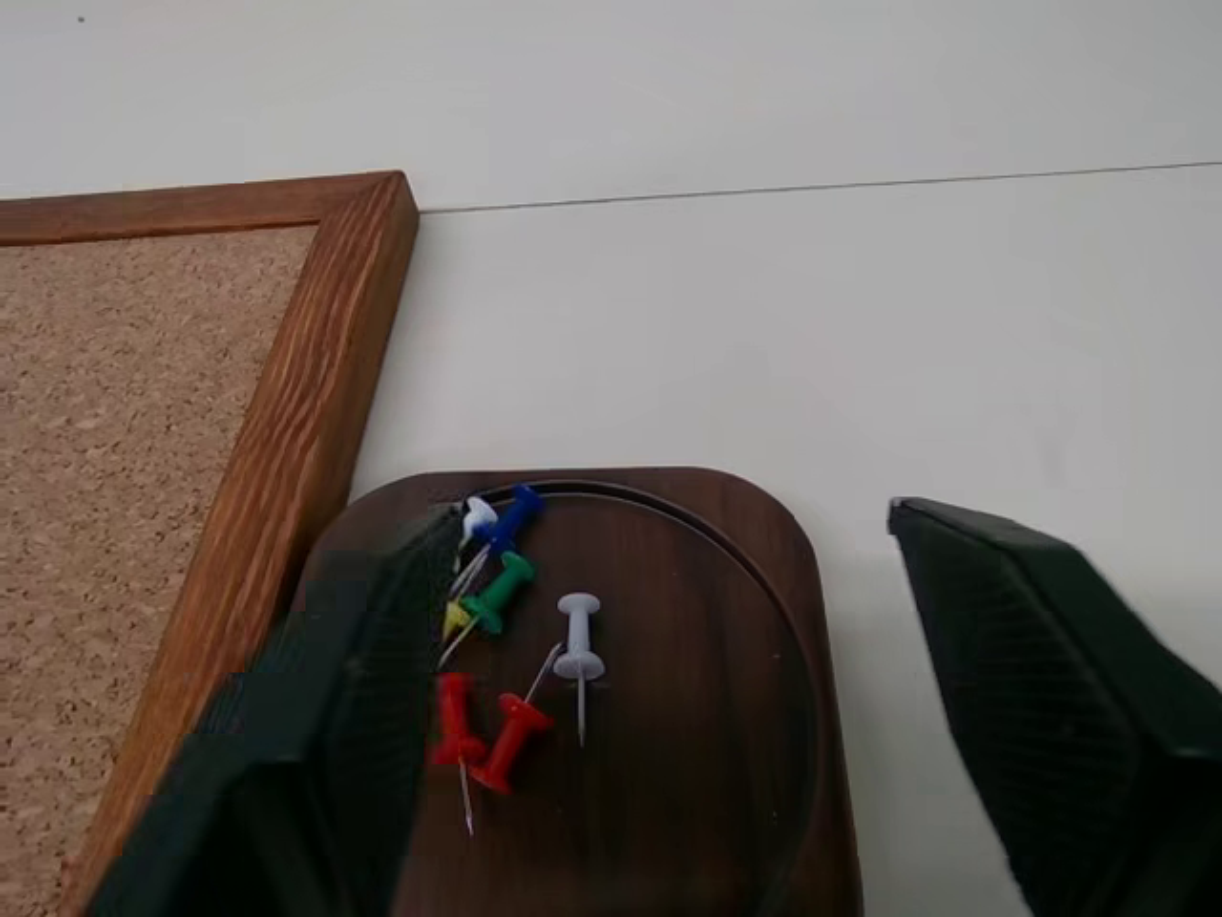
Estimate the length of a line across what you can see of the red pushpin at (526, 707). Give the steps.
True span ~ 2.2 cm
Endpoints: (496, 789), (544, 662)
Apparent span = sqrt((544 - 496)**2 + (789 - 662)**2) = 136 px
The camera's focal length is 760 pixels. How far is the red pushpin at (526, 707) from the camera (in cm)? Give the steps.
Distance from the camera = focal length * true span / apparent span = 760 * 2.2 / 136 = 12.3 cm
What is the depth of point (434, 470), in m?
0.16
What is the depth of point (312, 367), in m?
0.17
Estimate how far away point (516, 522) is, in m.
0.14
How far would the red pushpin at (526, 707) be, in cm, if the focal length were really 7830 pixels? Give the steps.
Distance from the camera = focal length * true span / apparent span = 7830 * 2.2 / 136 = 126.7 cm
